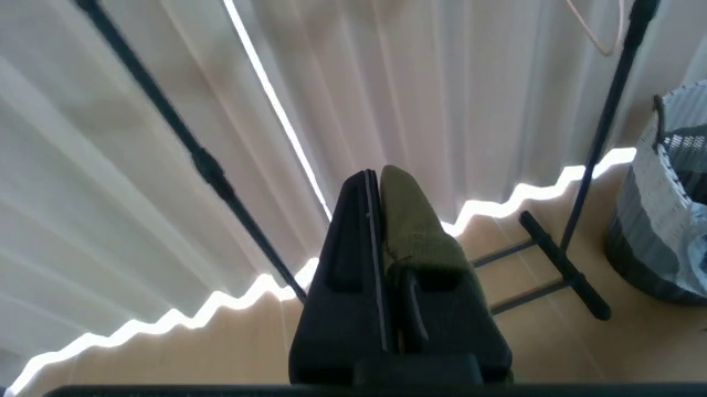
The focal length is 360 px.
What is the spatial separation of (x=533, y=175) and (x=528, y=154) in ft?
0.348

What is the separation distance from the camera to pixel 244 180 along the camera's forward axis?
95.0cm

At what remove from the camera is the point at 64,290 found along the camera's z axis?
1082 millimetres

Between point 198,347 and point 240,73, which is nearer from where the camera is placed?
point 240,73

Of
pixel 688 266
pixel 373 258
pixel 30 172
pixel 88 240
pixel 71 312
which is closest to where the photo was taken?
pixel 373 258

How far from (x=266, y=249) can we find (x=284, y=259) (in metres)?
0.553

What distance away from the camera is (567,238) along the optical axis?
0.993m

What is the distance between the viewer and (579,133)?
109.1 cm

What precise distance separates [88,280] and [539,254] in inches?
53.78

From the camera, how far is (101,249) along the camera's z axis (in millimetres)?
990

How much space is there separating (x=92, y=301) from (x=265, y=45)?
40.10 inches

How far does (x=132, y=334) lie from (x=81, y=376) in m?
0.208

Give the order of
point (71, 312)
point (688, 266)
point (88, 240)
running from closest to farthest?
point (688, 266) < point (88, 240) < point (71, 312)

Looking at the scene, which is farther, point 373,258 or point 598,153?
point 598,153

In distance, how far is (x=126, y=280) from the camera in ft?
3.622

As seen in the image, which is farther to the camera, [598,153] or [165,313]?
[165,313]

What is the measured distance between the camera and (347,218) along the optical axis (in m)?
0.099

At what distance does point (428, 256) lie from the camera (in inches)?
3.35

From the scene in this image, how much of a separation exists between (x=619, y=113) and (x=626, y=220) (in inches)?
13.94

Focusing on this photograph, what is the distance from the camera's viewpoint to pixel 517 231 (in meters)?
1.190

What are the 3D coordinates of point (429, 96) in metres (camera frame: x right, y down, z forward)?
(0.189, -0.229, 0.854)

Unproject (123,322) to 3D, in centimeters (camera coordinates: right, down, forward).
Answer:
(-79.1, 45.7, 126.7)

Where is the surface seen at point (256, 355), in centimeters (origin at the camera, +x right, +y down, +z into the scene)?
(-29.4, 52.3, 115.9)
